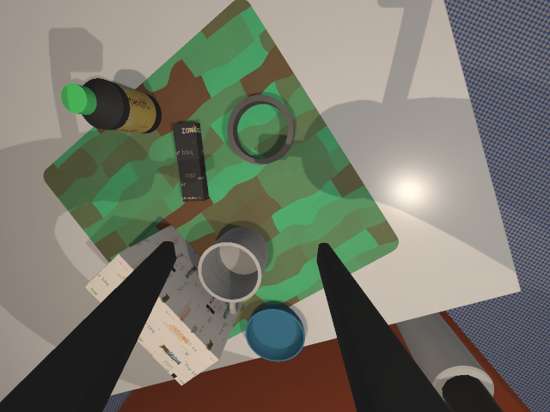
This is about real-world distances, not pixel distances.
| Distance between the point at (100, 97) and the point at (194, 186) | 15 centimeters |
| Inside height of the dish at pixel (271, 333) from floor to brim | 2 centimeters |
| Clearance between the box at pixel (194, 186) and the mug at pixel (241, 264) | 6 centimeters |
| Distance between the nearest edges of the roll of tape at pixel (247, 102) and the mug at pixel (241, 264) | 10 centimeters |
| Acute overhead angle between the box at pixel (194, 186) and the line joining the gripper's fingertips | 85 deg |
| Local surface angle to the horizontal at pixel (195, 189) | 0 deg |
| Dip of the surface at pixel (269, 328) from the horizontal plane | 0 deg |
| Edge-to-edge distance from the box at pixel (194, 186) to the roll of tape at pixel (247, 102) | 5 centimeters |
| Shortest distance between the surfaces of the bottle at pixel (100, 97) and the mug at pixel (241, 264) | 19 centimeters |
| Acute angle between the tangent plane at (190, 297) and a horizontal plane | 90 deg |
